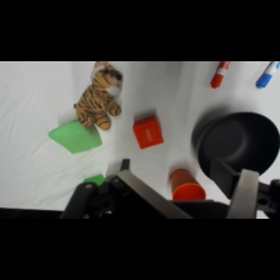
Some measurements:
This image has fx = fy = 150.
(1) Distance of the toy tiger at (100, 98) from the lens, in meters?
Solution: approximately 0.305 meters
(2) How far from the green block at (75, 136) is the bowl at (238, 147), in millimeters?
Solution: approximately 404 millimeters
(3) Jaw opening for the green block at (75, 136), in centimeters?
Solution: approximately 9.1 centimeters
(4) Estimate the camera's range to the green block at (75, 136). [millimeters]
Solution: approximately 347 millimeters
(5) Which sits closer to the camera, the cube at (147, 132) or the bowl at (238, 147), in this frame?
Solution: the cube
